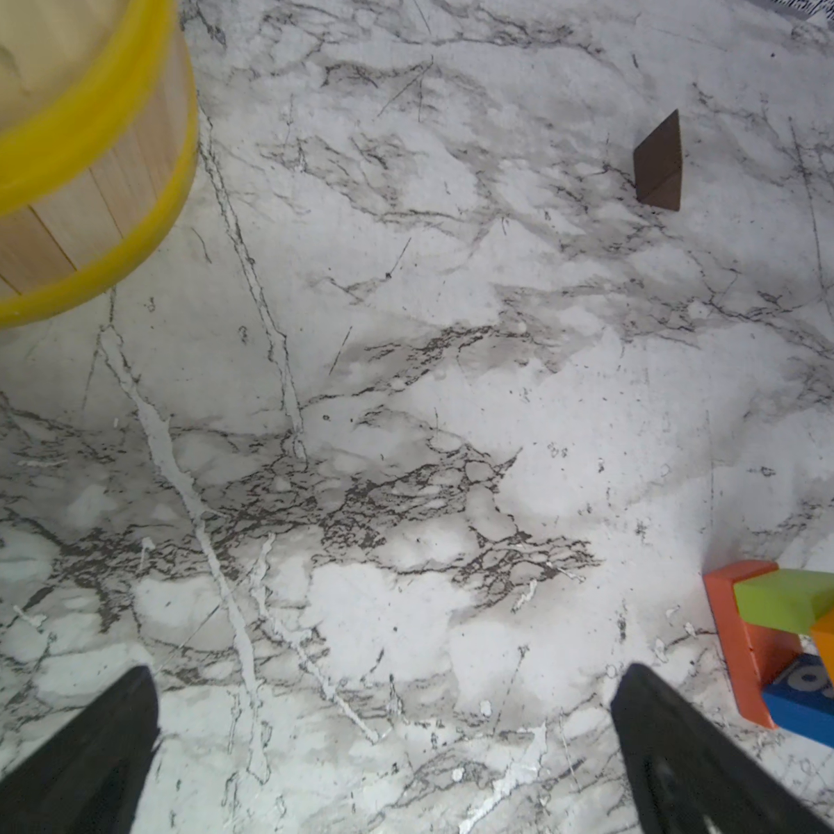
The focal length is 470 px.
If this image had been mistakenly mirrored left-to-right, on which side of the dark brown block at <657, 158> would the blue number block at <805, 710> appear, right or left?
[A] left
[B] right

[A]

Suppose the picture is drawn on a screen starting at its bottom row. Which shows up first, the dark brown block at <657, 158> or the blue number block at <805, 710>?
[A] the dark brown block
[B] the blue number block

[B]

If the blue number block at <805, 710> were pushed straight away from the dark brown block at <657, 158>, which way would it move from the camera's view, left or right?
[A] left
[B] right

[B]

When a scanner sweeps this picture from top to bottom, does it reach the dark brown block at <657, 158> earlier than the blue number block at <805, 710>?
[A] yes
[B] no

[A]

